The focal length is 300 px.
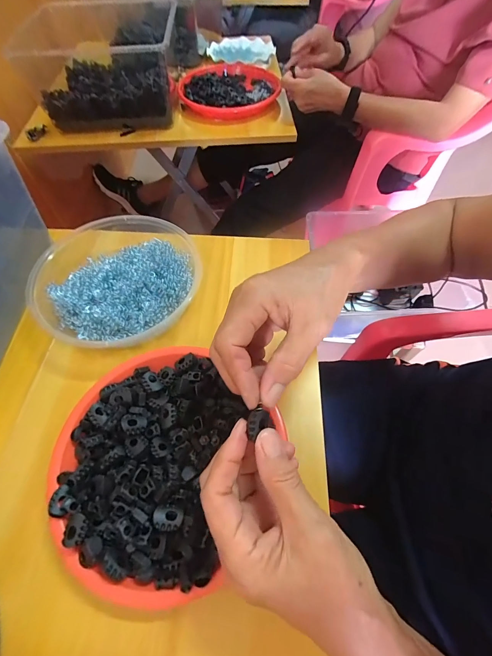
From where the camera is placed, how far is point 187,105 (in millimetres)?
680

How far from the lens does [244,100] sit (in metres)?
0.684

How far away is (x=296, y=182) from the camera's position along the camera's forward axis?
843mm

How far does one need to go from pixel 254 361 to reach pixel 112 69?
876mm

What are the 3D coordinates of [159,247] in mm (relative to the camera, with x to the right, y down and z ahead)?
(-103, -97, 363)

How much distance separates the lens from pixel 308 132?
68.7 centimetres

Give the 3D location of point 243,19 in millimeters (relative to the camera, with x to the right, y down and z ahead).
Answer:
(-11, -1269, 1220)

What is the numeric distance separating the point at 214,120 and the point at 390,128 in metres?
0.373

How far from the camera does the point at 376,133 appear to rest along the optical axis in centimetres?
61.7

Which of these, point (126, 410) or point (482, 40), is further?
point (482, 40)

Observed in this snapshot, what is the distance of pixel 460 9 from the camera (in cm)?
55.5

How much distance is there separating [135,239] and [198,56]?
72.0 centimetres

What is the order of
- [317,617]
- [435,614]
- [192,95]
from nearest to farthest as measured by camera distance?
[317,617] → [435,614] → [192,95]

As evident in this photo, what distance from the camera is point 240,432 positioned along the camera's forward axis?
0.646 ft

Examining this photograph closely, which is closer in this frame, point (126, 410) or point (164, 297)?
point (126, 410)

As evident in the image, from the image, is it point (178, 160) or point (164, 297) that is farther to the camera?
point (178, 160)

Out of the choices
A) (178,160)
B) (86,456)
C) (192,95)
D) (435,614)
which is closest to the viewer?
(86,456)

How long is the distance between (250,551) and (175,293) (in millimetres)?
263

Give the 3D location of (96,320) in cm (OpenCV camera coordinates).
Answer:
(-16.0, -0.9, 32.5)

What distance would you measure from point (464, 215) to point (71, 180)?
1.491 m

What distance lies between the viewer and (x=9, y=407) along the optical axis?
0.312 metres

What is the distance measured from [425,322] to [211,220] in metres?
0.777

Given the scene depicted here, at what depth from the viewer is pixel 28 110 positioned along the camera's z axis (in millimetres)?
685
